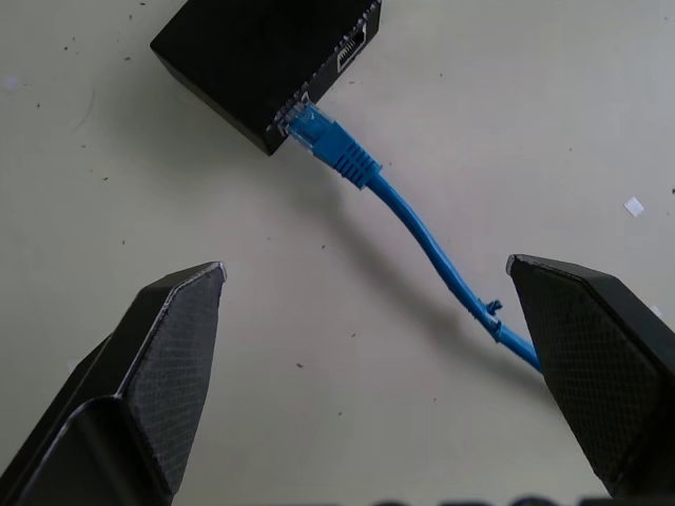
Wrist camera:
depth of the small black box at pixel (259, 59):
13.1 centimetres
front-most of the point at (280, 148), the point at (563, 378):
the point at (563, 378)
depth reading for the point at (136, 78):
15.1 centimetres
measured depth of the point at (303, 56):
13.1 centimetres
